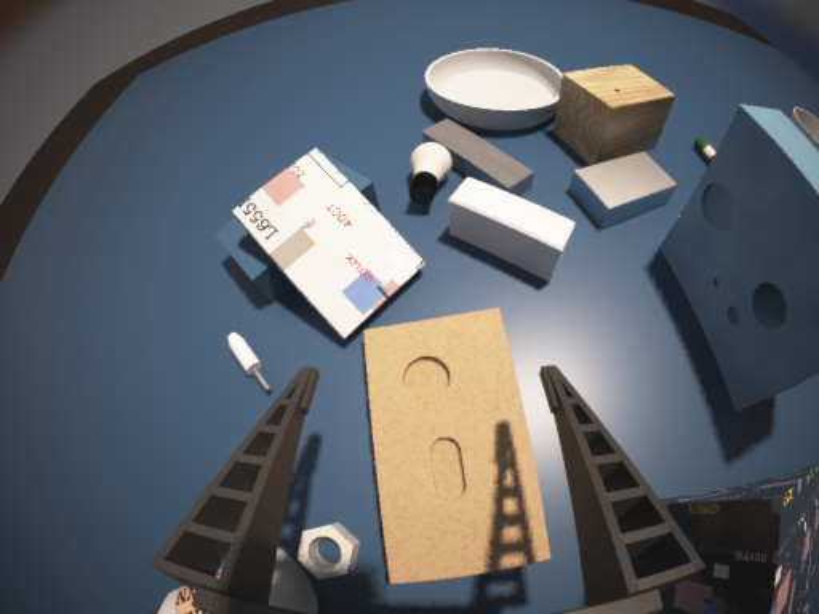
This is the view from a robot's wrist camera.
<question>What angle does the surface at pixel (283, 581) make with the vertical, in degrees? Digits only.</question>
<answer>0</answer>
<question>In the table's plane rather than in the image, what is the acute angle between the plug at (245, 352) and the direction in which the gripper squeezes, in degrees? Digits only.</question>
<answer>45</answer>
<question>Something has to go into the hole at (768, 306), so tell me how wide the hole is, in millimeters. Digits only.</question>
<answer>25</answer>
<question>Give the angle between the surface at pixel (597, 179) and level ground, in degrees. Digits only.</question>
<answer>1</answer>
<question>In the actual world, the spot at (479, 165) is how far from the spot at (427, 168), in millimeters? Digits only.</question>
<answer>37</answer>
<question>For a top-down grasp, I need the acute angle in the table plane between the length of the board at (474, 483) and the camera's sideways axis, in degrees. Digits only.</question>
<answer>83</answer>
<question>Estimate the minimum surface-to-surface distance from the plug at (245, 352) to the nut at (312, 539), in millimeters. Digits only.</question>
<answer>80</answer>
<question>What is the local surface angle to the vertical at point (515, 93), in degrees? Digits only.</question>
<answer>90</answer>
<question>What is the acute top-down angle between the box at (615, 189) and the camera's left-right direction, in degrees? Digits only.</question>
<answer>21</answer>
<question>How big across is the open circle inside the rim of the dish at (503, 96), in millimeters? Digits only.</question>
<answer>125</answer>
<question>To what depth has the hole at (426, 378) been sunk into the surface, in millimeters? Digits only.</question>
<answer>4</answer>
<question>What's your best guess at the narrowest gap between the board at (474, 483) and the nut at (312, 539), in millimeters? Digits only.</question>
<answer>15</answer>
